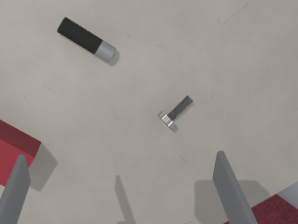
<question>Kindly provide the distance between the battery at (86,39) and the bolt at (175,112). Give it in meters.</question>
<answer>Estimated: 0.101 m.</answer>
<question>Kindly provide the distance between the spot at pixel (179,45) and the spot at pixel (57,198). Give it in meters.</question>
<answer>Estimated: 0.179 m.</answer>
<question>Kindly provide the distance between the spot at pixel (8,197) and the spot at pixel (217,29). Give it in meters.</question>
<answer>Estimated: 0.232 m.</answer>
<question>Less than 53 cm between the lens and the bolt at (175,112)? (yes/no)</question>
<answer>yes</answer>
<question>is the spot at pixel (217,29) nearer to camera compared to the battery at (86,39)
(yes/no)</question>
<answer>no</answer>
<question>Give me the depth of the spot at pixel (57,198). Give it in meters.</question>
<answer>I'd estimate 0.273 m.</answer>
